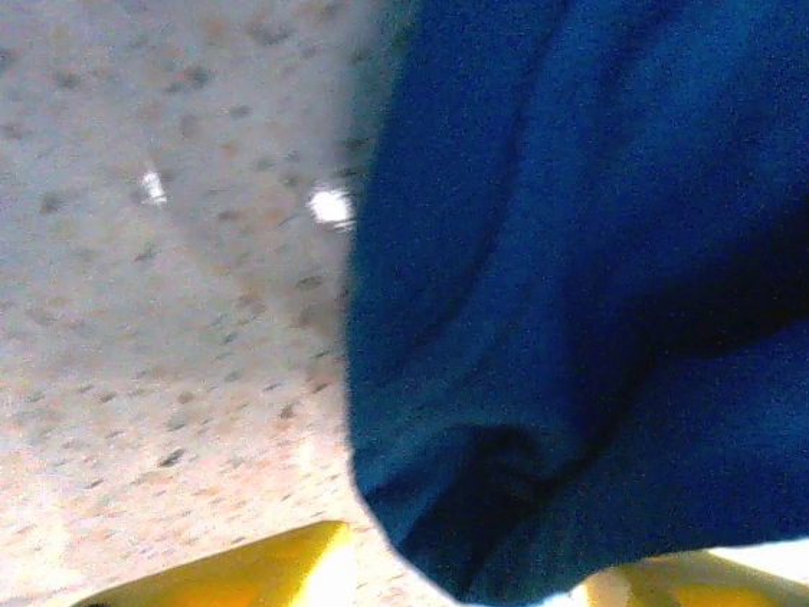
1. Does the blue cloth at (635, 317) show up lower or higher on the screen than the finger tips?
Higher.
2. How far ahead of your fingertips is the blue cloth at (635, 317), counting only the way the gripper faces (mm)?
16 mm.
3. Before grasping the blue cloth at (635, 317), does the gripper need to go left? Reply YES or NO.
NO.
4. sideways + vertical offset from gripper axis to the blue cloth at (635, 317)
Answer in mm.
Right by 27 mm / up by 36 mm.
